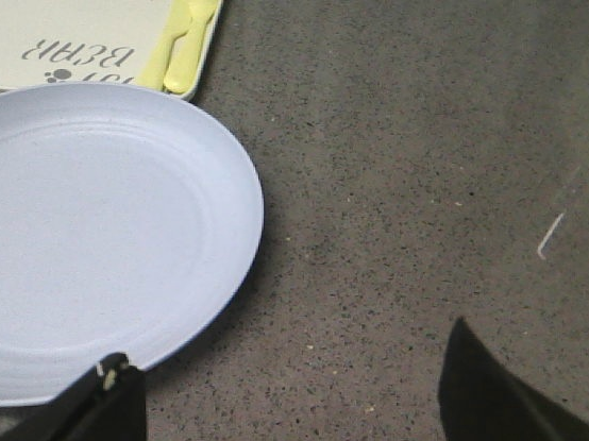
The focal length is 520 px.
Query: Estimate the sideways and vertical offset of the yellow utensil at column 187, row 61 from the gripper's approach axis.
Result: 3.1 inches to the left; 2.3 inches up.
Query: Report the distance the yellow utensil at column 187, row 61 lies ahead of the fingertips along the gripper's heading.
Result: 13.5 inches.
